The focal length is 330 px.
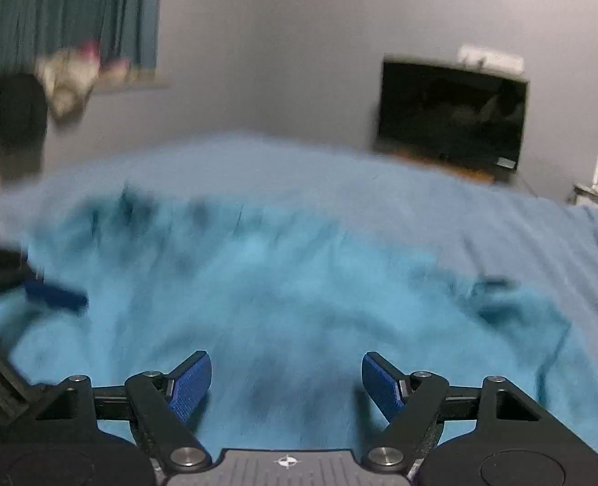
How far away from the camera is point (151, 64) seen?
1601mm

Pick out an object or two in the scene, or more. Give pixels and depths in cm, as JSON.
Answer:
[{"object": "dark screen", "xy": [452, 116], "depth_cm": 139.0}]

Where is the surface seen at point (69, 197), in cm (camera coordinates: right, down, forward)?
(-35.3, -8.1, 43.1)

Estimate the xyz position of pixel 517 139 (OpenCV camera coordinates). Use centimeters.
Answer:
(98.5, -49.6, 123.4)

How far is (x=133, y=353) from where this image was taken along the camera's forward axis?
0.198 metres

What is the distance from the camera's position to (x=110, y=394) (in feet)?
0.255

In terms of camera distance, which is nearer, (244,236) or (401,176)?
(244,236)

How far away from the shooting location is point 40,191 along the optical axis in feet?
1.500

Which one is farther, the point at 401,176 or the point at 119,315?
the point at 401,176

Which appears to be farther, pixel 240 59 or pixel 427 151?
pixel 240 59

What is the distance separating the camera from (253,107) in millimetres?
2277

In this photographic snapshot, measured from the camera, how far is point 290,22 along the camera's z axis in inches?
74.03

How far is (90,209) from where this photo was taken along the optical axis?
32.1 centimetres

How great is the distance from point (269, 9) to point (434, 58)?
3.976 feet

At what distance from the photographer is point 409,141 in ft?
5.188

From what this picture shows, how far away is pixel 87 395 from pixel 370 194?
45.8 centimetres

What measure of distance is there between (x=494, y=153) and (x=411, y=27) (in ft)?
2.680

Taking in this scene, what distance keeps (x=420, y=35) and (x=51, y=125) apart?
1.939 metres
